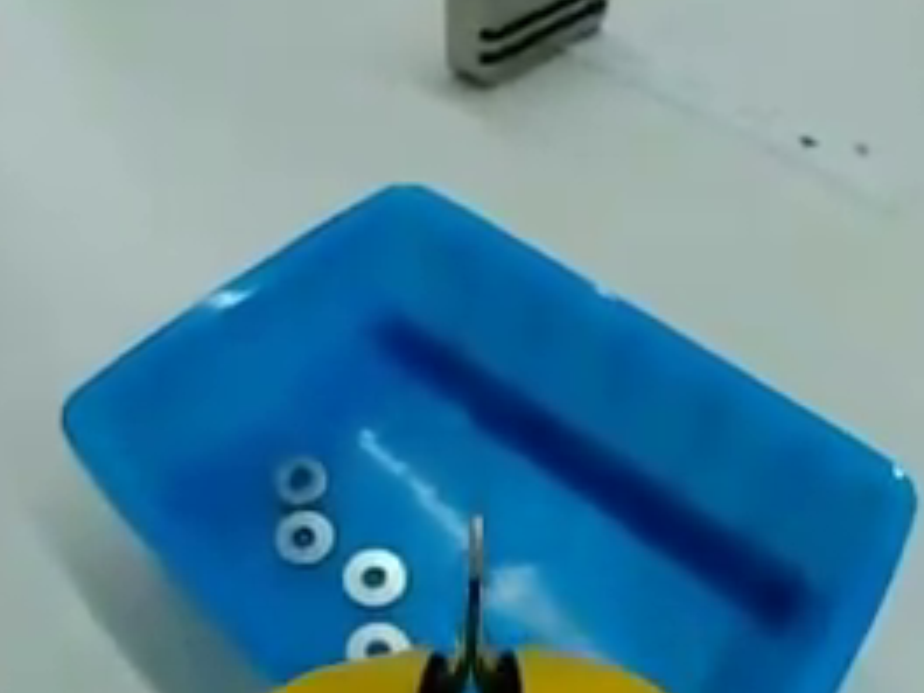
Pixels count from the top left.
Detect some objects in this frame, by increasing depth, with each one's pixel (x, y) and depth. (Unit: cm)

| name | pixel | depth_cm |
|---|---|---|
| white washer | [372, 638] | 16.6 |
| white washer | [372, 579] | 18.1 |
| white washer | [302, 537] | 18.8 |
| white washer | [302, 481] | 20.0 |

